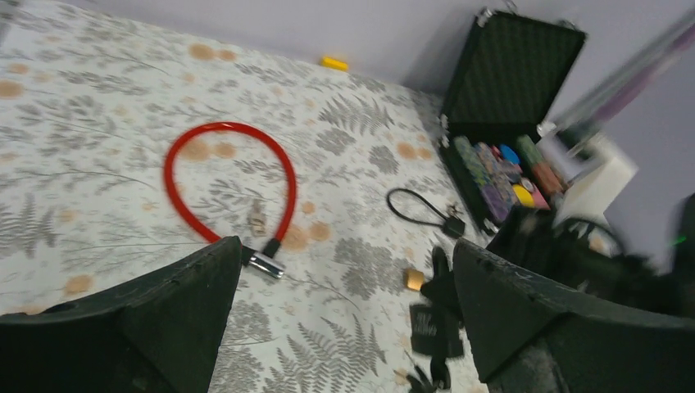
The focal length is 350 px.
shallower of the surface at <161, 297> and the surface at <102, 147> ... The surface at <161, 297>.
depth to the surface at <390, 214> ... 22.0 inches.
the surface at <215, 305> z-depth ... 4.7 inches.
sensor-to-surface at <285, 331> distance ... 16.1 inches.
